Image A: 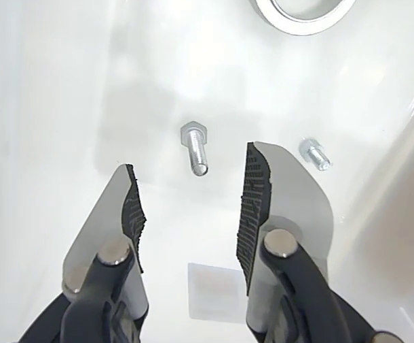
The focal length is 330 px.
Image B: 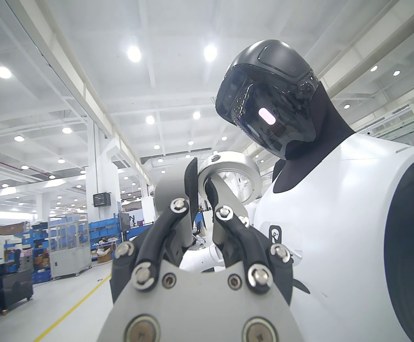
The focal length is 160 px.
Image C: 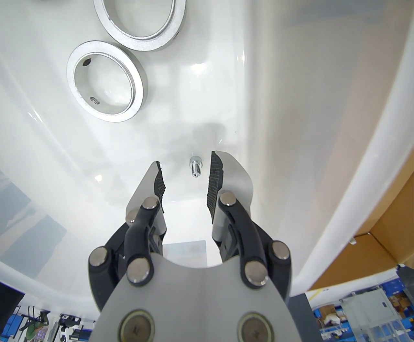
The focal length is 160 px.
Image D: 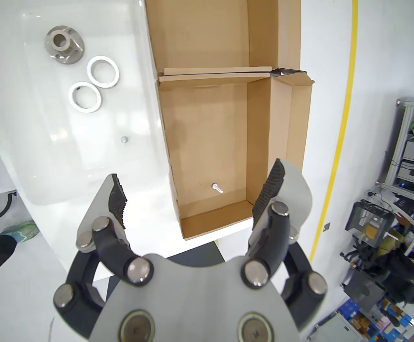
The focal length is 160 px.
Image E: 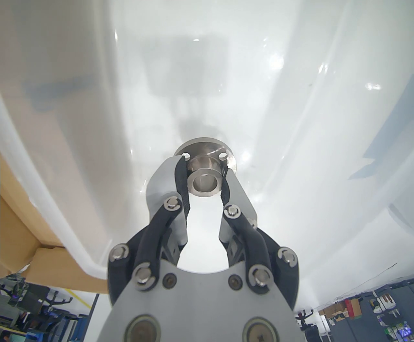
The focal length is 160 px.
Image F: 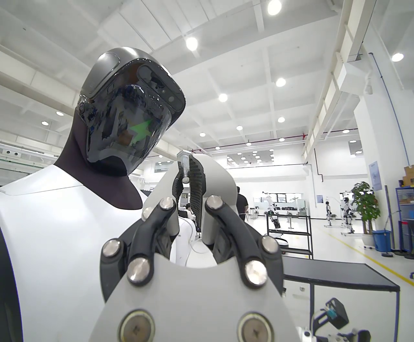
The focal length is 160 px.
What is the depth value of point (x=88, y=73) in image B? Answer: 4.461 meters.
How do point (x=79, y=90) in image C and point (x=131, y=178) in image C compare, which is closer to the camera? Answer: I'd say point (x=79, y=90) in image C.
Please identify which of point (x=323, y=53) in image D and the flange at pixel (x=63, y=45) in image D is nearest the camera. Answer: Going with the flange at pixel (x=63, y=45) in image D.
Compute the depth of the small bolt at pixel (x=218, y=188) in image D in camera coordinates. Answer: Depth: 0.399 meters.
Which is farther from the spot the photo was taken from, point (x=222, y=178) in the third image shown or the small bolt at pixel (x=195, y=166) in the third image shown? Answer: That's the small bolt at pixel (x=195, y=166) in the third image shown.
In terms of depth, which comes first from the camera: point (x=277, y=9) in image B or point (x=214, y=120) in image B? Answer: Should be point (x=277, y=9) in image B.
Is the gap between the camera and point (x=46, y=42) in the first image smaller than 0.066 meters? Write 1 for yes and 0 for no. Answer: 0
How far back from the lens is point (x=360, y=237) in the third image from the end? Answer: Around 2.099 meters.
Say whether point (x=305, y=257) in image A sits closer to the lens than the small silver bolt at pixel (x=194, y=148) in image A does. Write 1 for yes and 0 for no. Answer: 1
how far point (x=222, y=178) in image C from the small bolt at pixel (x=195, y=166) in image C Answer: approx 0.052 meters
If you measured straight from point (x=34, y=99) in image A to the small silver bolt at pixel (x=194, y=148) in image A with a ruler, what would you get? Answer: It comes to 0.082 meters.
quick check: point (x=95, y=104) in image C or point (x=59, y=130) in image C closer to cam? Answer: I'd say point (x=95, y=104) in image C.
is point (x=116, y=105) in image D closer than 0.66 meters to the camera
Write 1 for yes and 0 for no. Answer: 1
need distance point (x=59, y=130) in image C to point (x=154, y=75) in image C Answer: I'd say 0.099 meters.
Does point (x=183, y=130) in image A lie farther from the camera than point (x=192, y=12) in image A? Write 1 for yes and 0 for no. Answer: 1
